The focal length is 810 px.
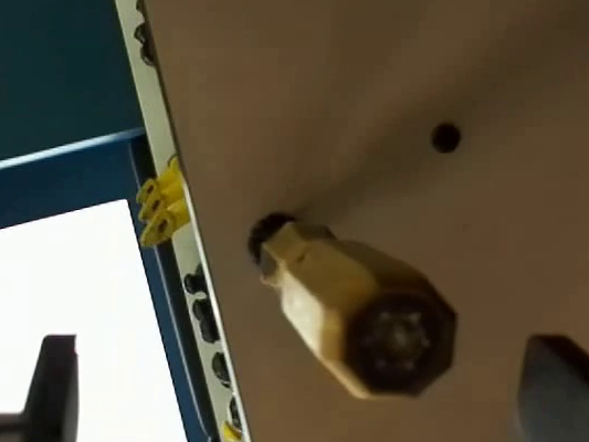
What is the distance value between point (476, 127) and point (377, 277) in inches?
7.52

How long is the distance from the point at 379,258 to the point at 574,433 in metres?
0.10

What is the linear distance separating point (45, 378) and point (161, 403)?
11.229ft

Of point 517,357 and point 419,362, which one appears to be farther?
point 517,357

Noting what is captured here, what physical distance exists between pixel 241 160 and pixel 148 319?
3.08 meters

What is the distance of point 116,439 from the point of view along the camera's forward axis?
133.98 inches

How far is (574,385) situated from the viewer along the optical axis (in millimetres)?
148

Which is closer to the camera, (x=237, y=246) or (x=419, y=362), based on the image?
(x=419, y=362)

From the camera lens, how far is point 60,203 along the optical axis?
3.18 m

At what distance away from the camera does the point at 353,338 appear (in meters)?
0.21

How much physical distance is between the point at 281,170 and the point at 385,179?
4.8cm

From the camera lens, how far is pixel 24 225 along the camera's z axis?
318.3 centimetres

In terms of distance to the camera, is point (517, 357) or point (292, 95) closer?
point (292, 95)

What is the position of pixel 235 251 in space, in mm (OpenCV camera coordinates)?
(-27, 14, 372)

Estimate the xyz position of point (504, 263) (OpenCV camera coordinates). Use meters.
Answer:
(0.095, 0.021, 0.401)

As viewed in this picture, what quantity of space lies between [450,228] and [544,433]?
0.784 ft

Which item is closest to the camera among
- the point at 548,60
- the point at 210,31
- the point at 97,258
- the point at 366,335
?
the point at 366,335

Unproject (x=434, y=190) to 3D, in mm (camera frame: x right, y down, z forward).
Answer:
(62, -13, 389)

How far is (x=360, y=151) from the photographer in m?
0.38

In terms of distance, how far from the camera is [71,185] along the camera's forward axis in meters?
3.18

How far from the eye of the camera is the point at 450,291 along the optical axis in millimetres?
397

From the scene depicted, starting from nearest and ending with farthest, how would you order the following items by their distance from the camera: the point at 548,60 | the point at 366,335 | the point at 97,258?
the point at 366,335
the point at 548,60
the point at 97,258

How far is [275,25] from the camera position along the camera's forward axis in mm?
363
